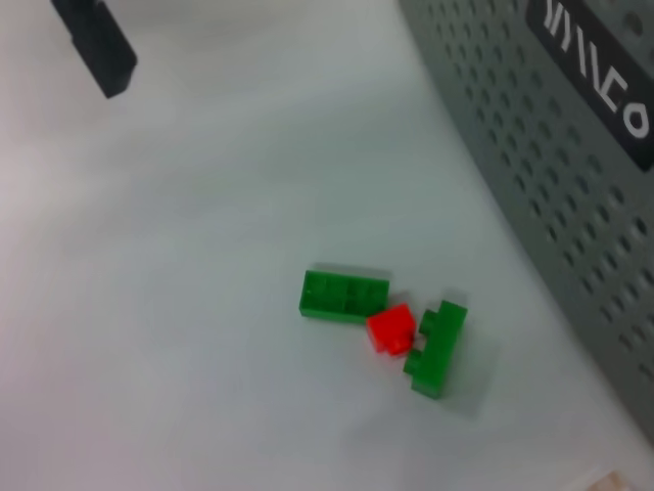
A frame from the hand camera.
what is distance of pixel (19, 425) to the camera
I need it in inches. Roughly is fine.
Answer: Approximately 9 inches.
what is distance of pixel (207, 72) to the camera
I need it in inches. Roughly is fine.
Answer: Approximately 11 inches.
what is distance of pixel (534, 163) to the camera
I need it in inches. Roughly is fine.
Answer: Approximately 7 inches.
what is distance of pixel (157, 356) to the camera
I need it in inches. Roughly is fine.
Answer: Approximately 9 inches.
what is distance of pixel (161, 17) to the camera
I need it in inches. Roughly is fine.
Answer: Approximately 12 inches.
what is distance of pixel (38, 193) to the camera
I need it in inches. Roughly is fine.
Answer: Approximately 10 inches.
